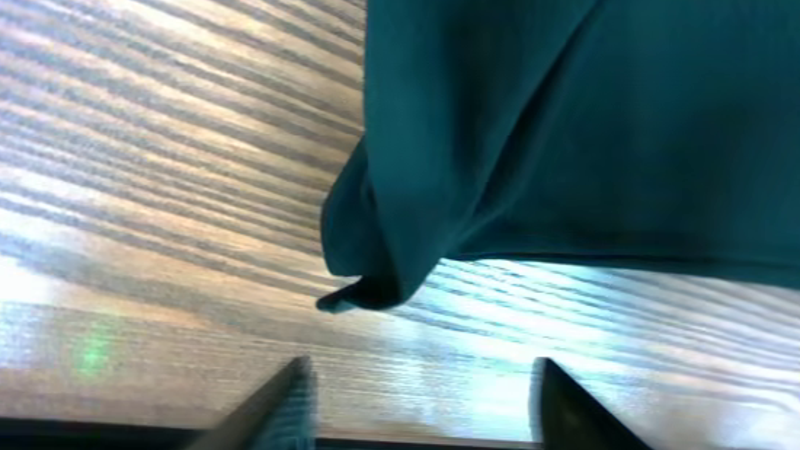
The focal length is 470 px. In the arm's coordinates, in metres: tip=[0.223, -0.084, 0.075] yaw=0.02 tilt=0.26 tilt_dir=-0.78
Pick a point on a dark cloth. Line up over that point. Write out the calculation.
Dark cloth: at (627, 96)
Spot straight below the gripper: (381, 168)
Gap right in the image ~ 0.089 m
Gap up in the image ~ 0.018 m
Image right, in the arm's axes = (cos(yaw), sin(yaw)) = (cos(0.02), sin(0.02)) = (1.000, 0.020)
Image up, in the arm's axes = (-sin(yaw), cos(yaw)) = (-0.020, 1.000)
Move = gap right * image right + gap up * image up = 0.089 * (1.000, 0.020) + 0.018 * (-0.020, 1.000) = (0.089, 0.020) m
Target = tip + move = (0.223, -0.084) + (0.089, 0.020) = (0.312, -0.064) m
Length of the move = sqrt(0.089**2 + 0.020**2) = 0.091 m
Lined up to begin with (within 0.02 m)? 0.091 >= 0.02, so no
